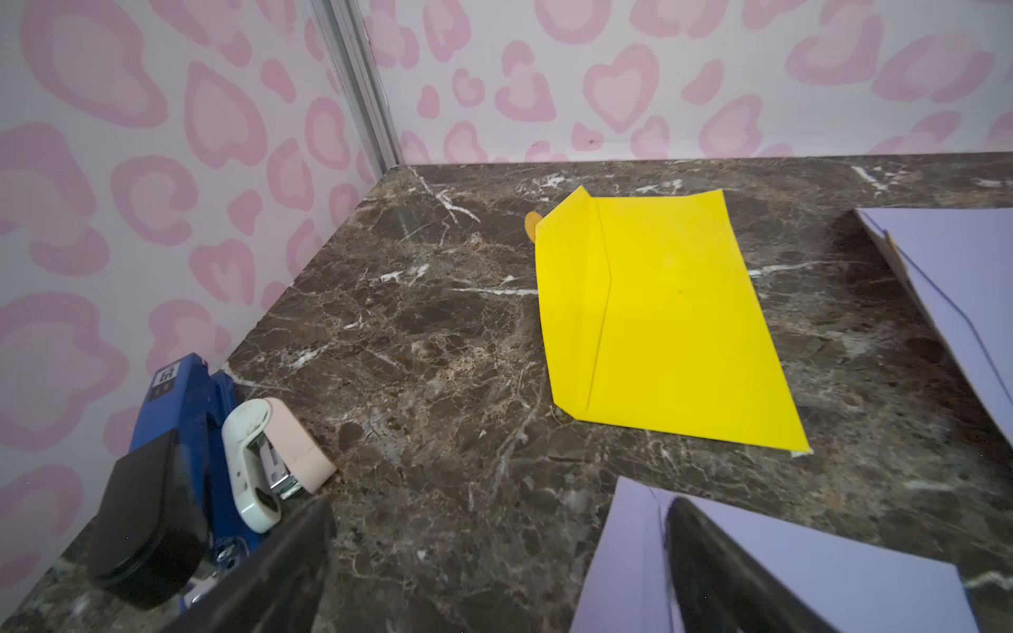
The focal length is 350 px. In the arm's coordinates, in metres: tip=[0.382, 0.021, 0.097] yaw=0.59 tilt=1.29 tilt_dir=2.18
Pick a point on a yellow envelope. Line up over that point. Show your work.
Yellow envelope: at (658, 318)
Spot straight below the gripper: (514, 592)
Offset right in the image ≈ 0.101 m
Offset up in the image ≈ 0.132 m
Image right, in the arm's axes = (cos(yaw), sin(yaw)) = (cos(0.59), sin(0.59)) = (0.831, 0.556)
Image up, in the arm's axes = (-sin(yaw), cos(yaw)) = (-0.556, 0.831)
Move = offset right * image right + offset up * image up = 0.101 * (0.831, 0.556) + 0.132 * (-0.556, 0.831) = (0.011, 0.166) m
New position = tip + move = (0.382, 0.021) + (0.011, 0.166) = (0.393, 0.187) m
Length of the move = sqrt(0.011^2 + 0.166^2) = 0.166 m
Already lined up (within 0.02 m)? 0.166 >= 0.02, so no
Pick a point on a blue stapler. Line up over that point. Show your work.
Blue stapler: at (181, 395)
Spot straight below the gripper: (514, 592)
Offset right in the image ≈ -0.180 m
Offset up in the image ≈ 0.082 m
Image right, in the arm's axes = (cos(yaw), sin(yaw)) = (cos(0.59), sin(0.59)) = (0.831, 0.556)
Image up, in the arm's axes = (-sin(yaw), cos(yaw)) = (-0.556, 0.831)
Move = offset right * image right + offset up * image up = -0.180 * (0.831, 0.556) + 0.082 * (-0.556, 0.831) = (-0.195, -0.032) m
New position = tip + move = (0.382, 0.021) + (-0.195, -0.032) = (0.187, -0.011) m
Length of the move = sqrt((-0.195)^2 + (-0.032)^2) = 0.198 m
Already lined up (within 0.02 m)? 0.198 >= 0.02, so no
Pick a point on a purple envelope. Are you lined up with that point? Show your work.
Purple envelope: at (821, 576)
Spot straight below the gripper: (514, 592)
Offset right in the image ≈ 0.124 m
Offset up in the image ≈ 0.001 m
Image right, in the arm's axes = (cos(yaw), sin(yaw)) = (cos(0.59), sin(0.59)) = (0.831, 0.556)
Image up, in the arm's axes = (-sin(yaw), cos(yaw)) = (-0.556, 0.831)
Move = offset right * image right + offset up * image up = 0.124 * (0.831, 0.556) + 0.001 * (-0.556, 0.831) = (0.102, 0.070) m
New position = tip + move = (0.382, 0.021) + (0.102, 0.070) = (0.484, 0.091) m
Length of the move = sqrt(0.102^2 + 0.070^2) = 0.124 m
Lined up (within 0.02 m)? 0.124 >= 0.02, so no
